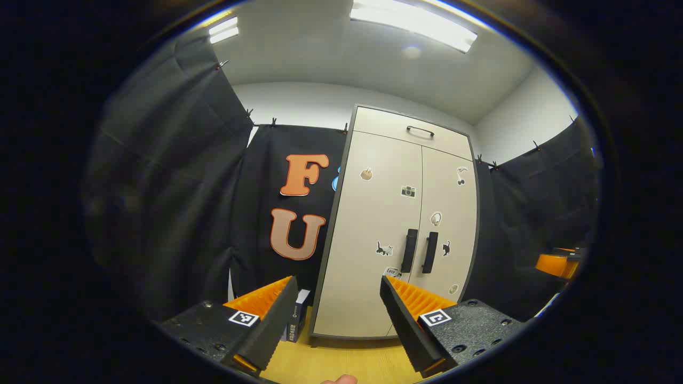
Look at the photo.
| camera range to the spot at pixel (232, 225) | 0.904 m |
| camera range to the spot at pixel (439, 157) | 0.552 m |
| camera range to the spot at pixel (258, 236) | 0.986 m |
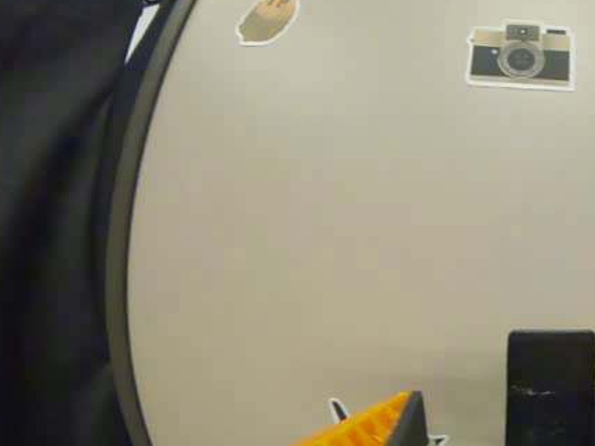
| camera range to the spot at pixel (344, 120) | 0.205 m |
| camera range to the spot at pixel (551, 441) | 0.121 m |
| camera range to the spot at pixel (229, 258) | 0.225 m |
